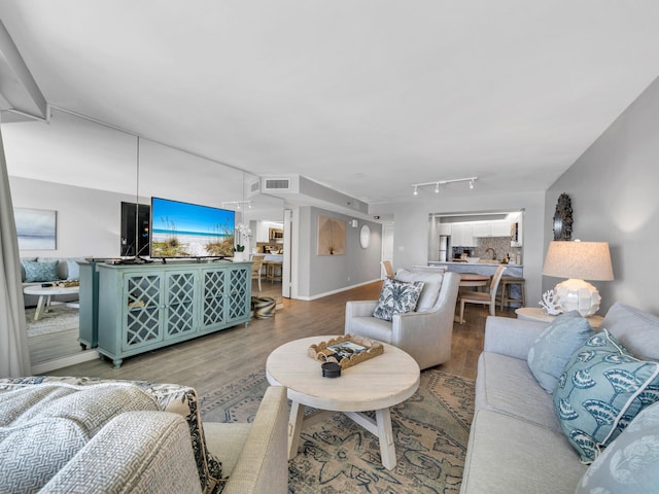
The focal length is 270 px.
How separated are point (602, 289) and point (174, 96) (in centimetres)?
413

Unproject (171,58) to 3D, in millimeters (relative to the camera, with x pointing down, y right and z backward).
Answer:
(-1193, -998, -1730)

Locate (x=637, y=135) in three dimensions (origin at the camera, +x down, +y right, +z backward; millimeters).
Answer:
(-821, 2266, -2014)

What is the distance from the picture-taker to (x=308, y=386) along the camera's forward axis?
4.54 feet

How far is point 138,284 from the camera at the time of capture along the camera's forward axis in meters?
2.66

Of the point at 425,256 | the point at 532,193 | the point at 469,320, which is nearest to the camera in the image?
the point at 469,320

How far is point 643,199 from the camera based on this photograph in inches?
75.2

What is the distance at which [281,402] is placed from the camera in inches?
39.7

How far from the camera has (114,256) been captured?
2762 mm

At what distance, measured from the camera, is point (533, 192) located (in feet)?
17.4

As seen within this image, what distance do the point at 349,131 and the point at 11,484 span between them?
9.51 ft

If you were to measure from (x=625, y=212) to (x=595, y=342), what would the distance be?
1.66 metres

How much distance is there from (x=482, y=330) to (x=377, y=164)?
2.76 meters

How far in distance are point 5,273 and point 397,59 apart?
2.83 meters

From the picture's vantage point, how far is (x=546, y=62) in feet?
5.63

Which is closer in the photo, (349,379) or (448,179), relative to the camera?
(349,379)

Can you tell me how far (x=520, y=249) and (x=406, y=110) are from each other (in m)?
5.37

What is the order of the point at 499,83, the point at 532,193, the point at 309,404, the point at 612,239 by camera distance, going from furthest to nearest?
1. the point at 532,193
2. the point at 612,239
3. the point at 499,83
4. the point at 309,404

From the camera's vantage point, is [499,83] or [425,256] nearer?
[499,83]

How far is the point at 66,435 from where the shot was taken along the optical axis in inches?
16.7

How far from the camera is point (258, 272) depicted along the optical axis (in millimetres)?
5723

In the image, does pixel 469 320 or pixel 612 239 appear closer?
pixel 612 239

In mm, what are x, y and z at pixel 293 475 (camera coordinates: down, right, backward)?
(1136, -176, -1359)
